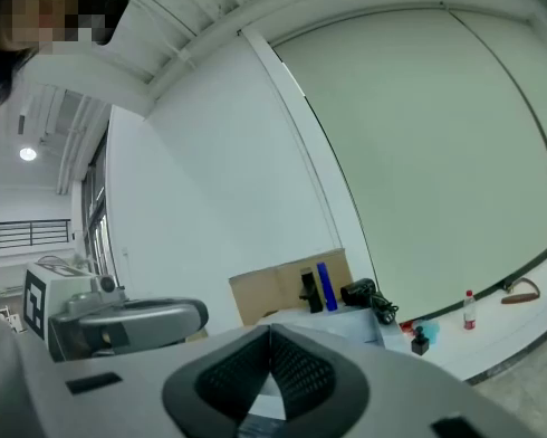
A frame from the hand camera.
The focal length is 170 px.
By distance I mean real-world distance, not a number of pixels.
distance from the spot at <261, 254> to the spot at <352, 296> is roughly forty-four centimetres
The spot at <261, 254> lies at roughly seventy-nine centimetres from the camera.
In the depth comparison of the spot at <352, 296> and the spot at <234, 105>, the closer one is the spot at <352, 296>.
